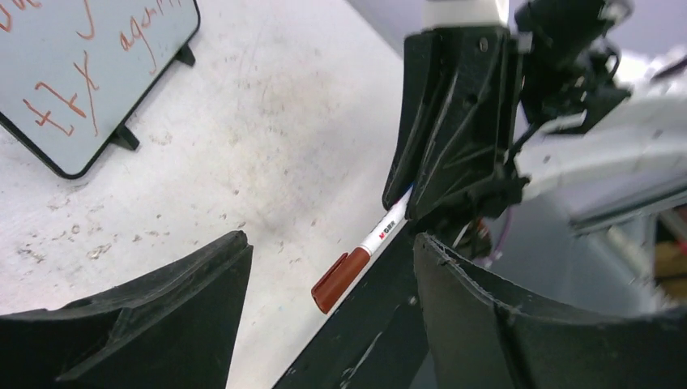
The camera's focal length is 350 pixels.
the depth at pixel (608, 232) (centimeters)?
81.0 centimeters

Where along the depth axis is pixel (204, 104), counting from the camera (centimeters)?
47.8 centimeters

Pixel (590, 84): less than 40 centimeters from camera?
yes

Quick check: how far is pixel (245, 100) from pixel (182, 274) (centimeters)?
46.0 centimeters

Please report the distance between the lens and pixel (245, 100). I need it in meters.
0.512 meters

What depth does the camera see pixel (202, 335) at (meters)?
0.100 meters

